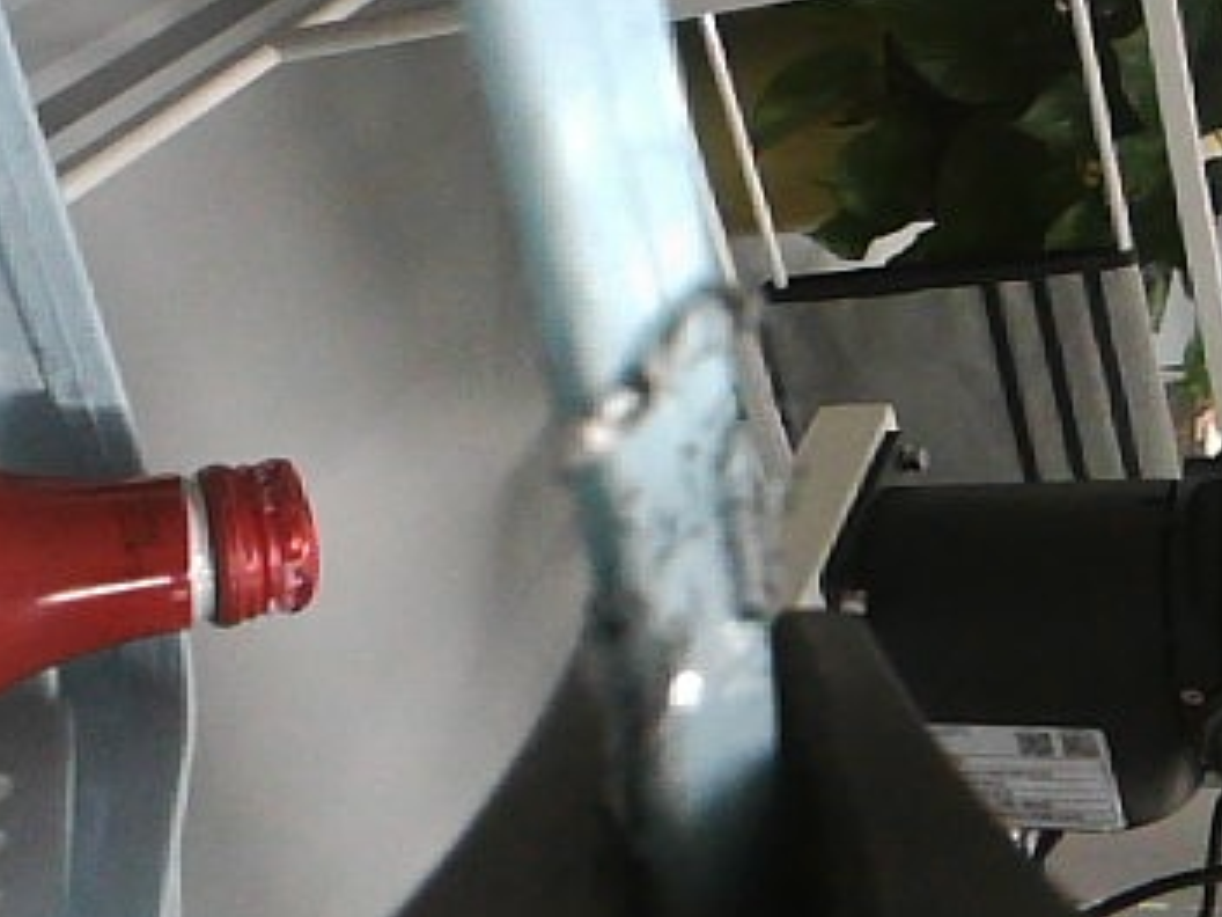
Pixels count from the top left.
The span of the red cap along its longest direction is 2.5 centimeters.
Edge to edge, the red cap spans 1.7 centimeters.
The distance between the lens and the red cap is 29.1 centimeters.
